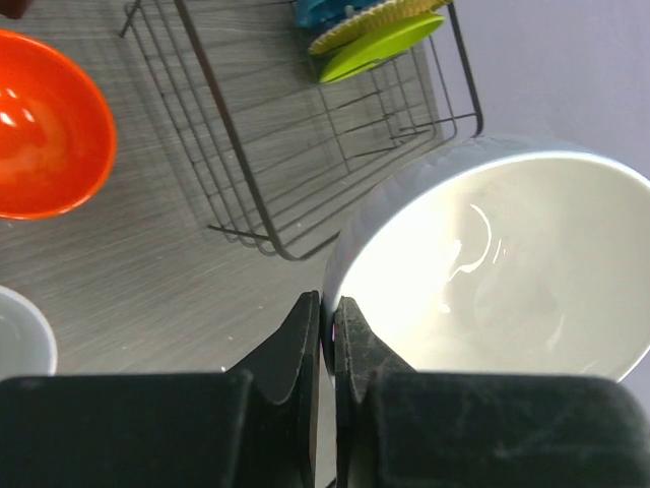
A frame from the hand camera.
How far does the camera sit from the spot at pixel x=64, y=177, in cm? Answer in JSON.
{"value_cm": 29.3}

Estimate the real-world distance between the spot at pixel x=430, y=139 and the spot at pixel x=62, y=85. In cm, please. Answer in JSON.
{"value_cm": 54.5}

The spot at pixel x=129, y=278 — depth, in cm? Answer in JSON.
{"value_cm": 35.6}

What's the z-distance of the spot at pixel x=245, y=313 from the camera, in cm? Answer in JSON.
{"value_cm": 43.4}

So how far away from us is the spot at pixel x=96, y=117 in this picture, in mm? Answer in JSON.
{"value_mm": 295}

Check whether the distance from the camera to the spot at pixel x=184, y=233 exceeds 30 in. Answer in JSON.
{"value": false}

